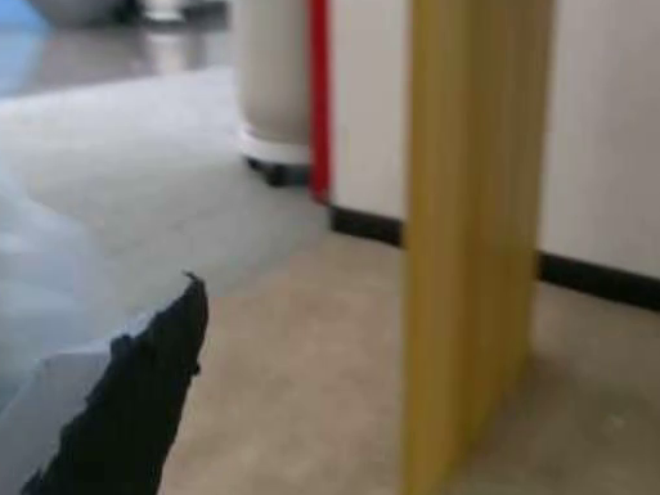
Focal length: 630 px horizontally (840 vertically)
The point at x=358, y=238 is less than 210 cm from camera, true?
Yes.
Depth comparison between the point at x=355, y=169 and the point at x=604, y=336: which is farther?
point at x=355, y=169
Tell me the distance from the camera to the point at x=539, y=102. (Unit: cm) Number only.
87.9
